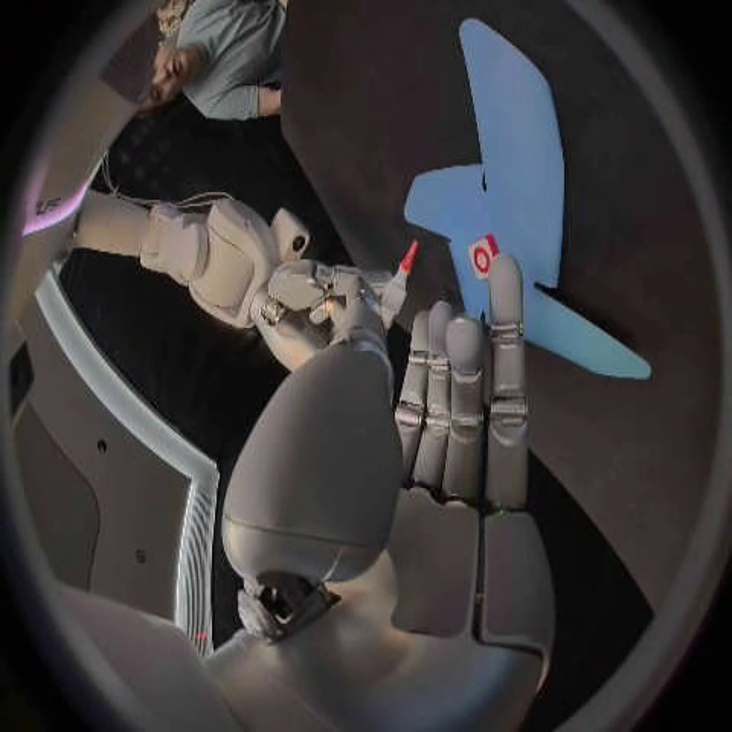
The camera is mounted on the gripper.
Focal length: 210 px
What is the range offset of pixel (218,464) behind pixel (523,218)? -> Approximately 137.9 cm.
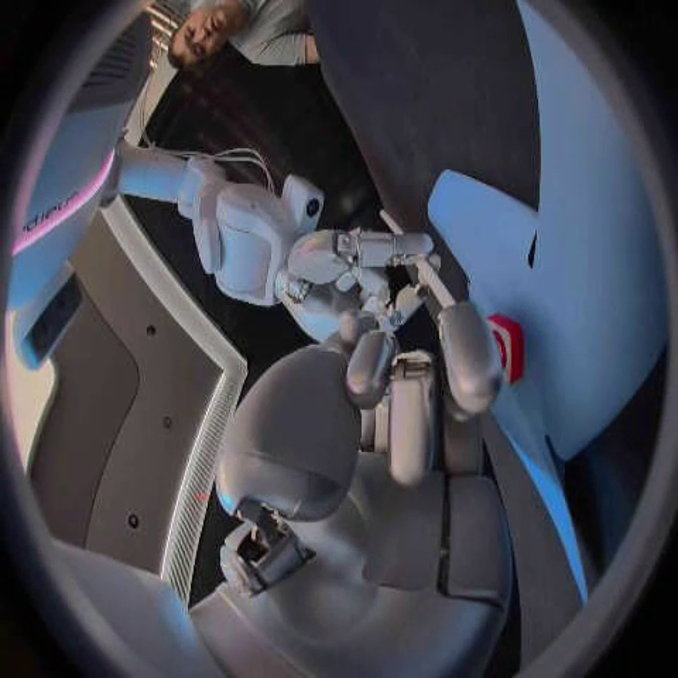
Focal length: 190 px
What is the range offset of pixel (194,365) behind pixel (336,240)? -> Approximately 117.8 cm.
